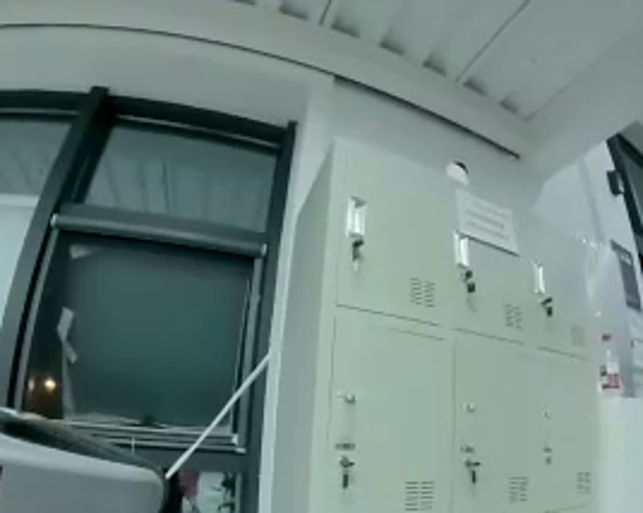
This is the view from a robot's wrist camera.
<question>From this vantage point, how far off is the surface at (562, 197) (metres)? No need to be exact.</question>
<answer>2.03 m</answer>
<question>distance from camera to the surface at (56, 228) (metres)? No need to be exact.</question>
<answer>1.31 m</answer>
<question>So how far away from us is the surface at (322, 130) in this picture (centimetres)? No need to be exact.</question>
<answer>153 cm</answer>
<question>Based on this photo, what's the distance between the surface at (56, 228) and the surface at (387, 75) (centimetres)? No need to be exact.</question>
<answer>153 cm</answer>
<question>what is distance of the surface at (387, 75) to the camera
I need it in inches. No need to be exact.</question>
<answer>68 in</answer>
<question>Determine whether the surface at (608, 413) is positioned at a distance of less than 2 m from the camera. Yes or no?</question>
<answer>yes</answer>
